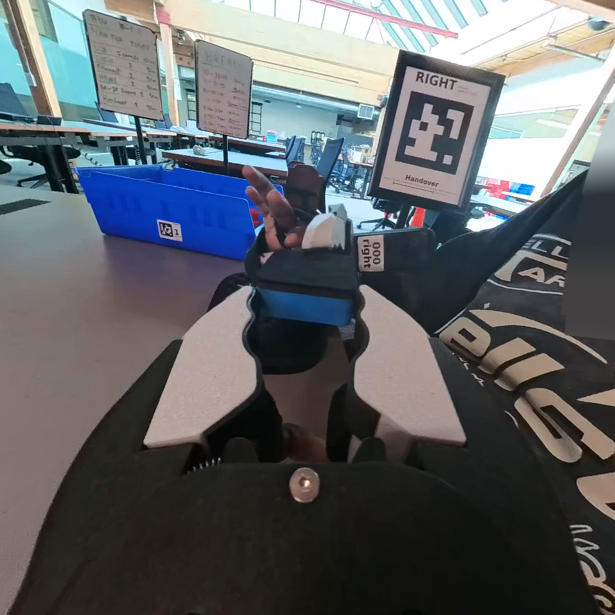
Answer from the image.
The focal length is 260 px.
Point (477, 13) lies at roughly 4.34 m from the camera.
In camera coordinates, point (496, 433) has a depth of 0.06 m.
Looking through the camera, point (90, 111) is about 4.62 m away.
